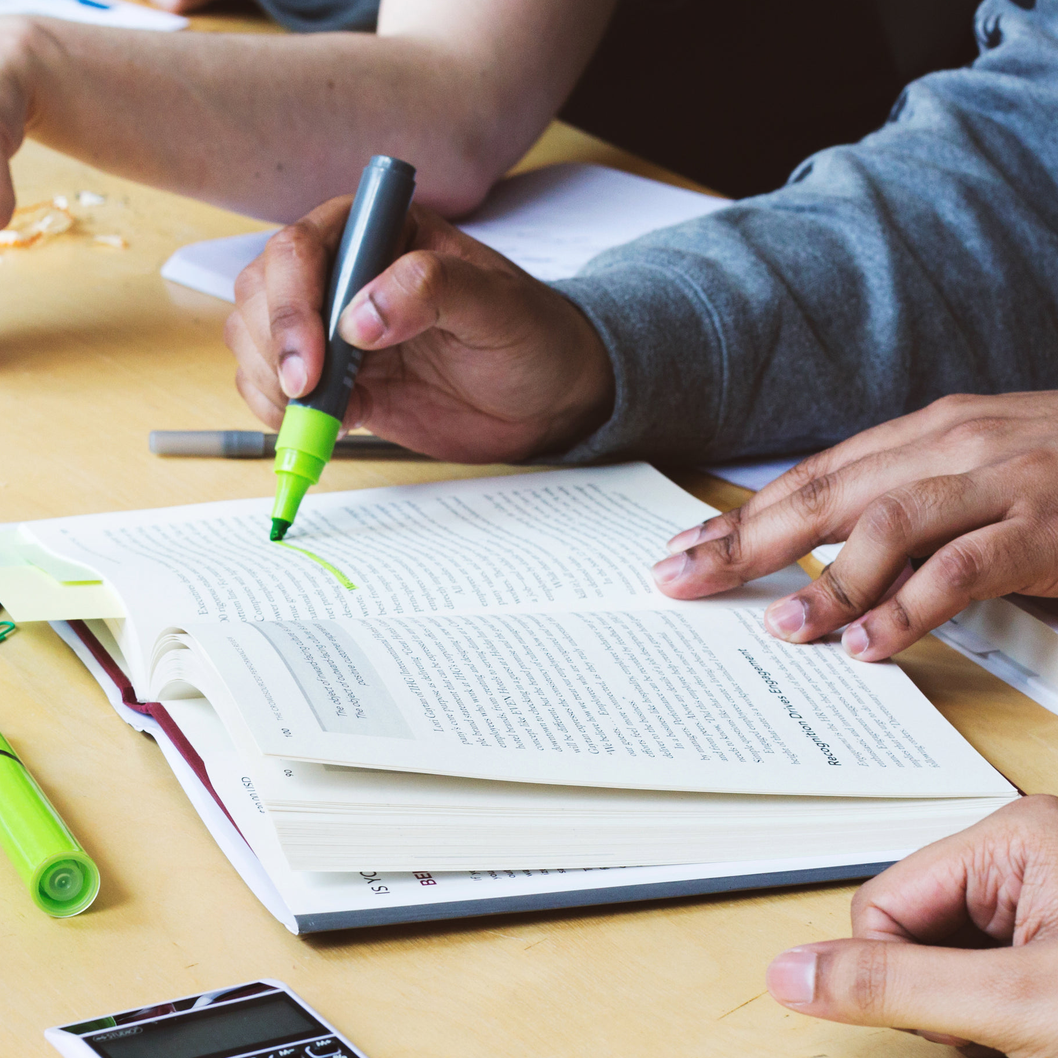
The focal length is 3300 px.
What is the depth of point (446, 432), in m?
1.04
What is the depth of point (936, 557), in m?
0.89
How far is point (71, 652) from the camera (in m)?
0.92
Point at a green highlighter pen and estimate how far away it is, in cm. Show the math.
Position in the image: (343, 357)
Edge pixels: (276, 537), (395, 161)
Apparent span = √((395 − 276)² + (537 − 161)²) = 394 px
True span ≈ 11.8 cm
Distance = focal length × true span / apparent span = 3300 × 11.8 / 394 = 98.8 cm
